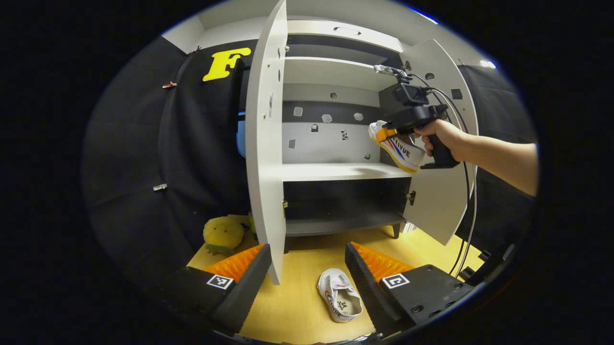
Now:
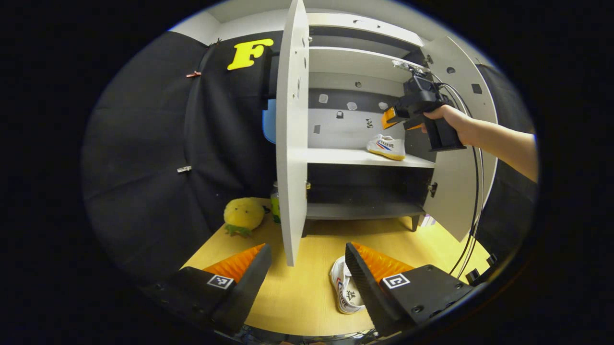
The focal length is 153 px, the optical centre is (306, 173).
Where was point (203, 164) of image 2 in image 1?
[178, 181]
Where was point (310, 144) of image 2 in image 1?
[284, 160]
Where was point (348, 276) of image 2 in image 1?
[336, 288]
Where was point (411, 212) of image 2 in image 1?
[392, 220]
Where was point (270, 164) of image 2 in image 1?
[245, 180]
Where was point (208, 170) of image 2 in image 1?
[184, 188]
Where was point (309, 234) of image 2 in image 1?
[291, 249]
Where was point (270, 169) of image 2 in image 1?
[246, 185]
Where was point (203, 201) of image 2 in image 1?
[182, 219]
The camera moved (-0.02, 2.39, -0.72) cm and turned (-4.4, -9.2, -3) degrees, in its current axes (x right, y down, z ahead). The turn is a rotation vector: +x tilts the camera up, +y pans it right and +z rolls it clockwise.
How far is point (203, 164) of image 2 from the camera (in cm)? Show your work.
Same point in image 1: (178, 181)
Lens distortion: too large to triangulate
Estimated depth ≈ 79.2 cm
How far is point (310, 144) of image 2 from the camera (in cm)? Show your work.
Same point in image 1: (284, 160)
Lens distortion: small
Without the rotation = (284, 160) rotated by (4.4, 9.2, 3) degrees = (310, 148)
Shift in y = 148 - 144 = 4 px, too small to triangulate
Estimated depth ≈ 70.1 cm
